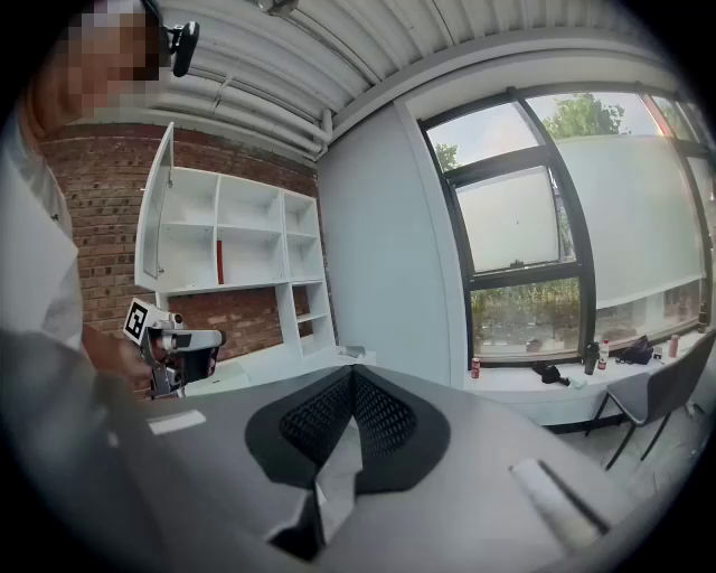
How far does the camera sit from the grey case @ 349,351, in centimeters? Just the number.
104.2
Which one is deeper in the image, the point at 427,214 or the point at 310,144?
point at 310,144
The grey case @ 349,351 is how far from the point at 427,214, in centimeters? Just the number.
103.3
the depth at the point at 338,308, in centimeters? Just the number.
160.3
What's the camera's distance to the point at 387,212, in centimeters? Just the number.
119.6
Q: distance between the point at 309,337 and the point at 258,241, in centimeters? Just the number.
82.7
